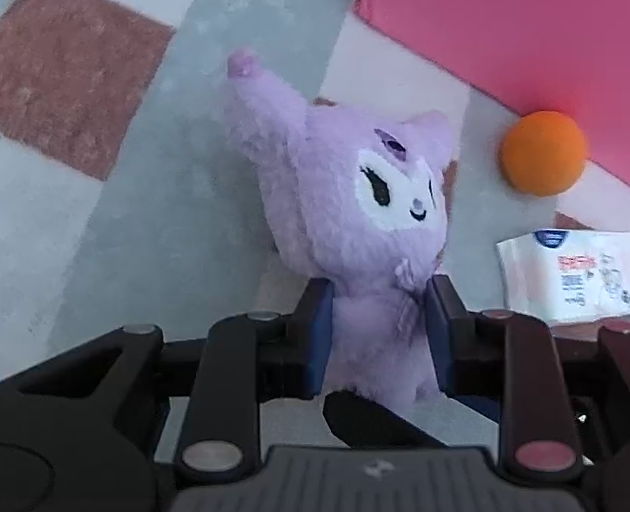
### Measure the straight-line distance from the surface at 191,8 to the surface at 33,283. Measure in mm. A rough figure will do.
126

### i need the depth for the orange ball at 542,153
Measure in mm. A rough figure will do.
238

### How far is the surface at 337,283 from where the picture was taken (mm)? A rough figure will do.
152

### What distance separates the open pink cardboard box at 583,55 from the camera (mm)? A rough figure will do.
219

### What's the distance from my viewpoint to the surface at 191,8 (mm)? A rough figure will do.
215

